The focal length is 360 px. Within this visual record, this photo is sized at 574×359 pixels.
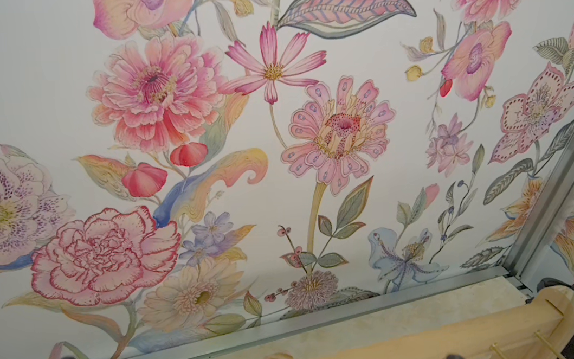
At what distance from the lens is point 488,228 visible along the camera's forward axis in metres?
0.694

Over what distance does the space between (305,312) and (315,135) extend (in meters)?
0.302

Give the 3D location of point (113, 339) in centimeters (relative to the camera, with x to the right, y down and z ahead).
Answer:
(-22.5, 19.2, 45.7)

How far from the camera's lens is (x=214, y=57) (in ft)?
1.111

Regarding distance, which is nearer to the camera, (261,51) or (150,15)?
(150,15)

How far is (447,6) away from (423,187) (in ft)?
0.780

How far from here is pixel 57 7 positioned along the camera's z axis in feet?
0.892

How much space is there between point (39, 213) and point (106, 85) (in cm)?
14.1

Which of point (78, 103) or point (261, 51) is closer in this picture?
point (78, 103)

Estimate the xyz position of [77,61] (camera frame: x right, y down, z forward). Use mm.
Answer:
(-178, -94, 295)

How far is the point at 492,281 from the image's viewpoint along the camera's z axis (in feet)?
2.329

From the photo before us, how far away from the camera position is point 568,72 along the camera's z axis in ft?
1.876

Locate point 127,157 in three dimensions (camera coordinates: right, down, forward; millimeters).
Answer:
(-159, -21, 352)

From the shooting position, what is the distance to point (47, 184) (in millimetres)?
333

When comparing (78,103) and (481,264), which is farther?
(481,264)

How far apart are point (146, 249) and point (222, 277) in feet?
0.369

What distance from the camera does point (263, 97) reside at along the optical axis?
377 millimetres

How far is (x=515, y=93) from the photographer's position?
54.0 centimetres

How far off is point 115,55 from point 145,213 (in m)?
0.160

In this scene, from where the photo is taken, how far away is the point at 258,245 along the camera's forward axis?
47.6 centimetres

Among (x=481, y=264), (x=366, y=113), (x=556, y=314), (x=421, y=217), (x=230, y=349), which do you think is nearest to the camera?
(x=556, y=314)

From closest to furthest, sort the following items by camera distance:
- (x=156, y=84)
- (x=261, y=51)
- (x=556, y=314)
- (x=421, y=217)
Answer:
(x=556, y=314)
(x=156, y=84)
(x=261, y=51)
(x=421, y=217)

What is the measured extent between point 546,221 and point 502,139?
0.253 metres
